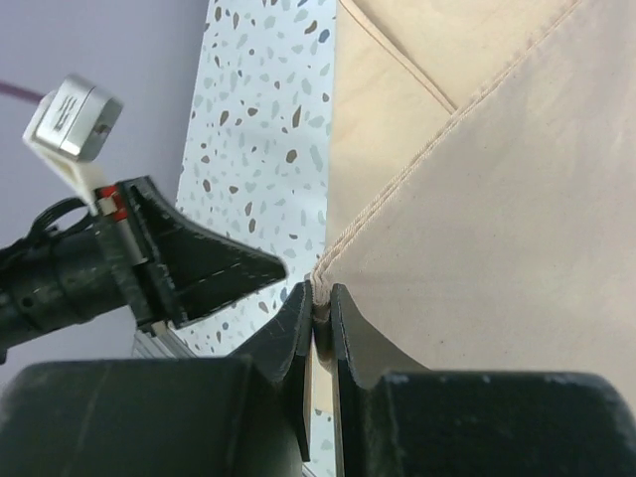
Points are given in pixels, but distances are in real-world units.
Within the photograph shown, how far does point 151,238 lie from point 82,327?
21.64 inches

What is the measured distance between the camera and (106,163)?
0.572m

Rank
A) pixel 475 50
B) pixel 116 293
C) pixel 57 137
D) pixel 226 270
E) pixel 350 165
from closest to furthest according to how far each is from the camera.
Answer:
1. pixel 57 137
2. pixel 116 293
3. pixel 226 270
4. pixel 475 50
5. pixel 350 165

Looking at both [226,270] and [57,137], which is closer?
[57,137]

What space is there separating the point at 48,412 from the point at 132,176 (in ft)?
2.135

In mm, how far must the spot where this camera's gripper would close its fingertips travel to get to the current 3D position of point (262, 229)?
371

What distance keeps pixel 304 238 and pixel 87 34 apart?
378 mm

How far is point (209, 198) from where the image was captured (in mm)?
576

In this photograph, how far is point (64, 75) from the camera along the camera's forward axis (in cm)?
48.6

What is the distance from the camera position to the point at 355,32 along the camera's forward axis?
1.295 ft

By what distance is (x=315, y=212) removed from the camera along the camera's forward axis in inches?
17.79

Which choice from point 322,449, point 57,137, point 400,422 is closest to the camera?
point 400,422

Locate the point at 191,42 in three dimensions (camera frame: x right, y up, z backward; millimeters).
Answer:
(-198, 297, -568)

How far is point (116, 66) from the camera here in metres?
0.527

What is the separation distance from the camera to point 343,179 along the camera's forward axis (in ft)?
1.390

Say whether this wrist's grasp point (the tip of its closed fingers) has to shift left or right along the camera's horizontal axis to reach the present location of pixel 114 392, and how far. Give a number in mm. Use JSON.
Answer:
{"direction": "left", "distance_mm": 16}

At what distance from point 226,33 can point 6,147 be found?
31.1 cm

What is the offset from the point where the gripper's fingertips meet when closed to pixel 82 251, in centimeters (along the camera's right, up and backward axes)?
(-14.5, 1.4, -8.4)

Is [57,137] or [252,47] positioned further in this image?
[252,47]

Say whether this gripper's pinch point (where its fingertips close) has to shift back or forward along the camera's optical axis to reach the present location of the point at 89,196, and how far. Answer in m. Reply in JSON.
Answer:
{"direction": "forward", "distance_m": 0.070}

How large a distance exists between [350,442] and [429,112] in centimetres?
34.6

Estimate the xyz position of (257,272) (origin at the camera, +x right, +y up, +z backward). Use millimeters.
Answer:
(-49, -20, -284)

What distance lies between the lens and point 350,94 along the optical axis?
407 mm

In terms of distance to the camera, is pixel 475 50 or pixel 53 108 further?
pixel 475 50

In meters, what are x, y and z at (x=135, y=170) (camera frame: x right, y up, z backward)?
(-0.298, 0.116, -0.608)

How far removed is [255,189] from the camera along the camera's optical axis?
20.12 inches

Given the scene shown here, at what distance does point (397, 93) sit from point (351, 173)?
0.298 ft
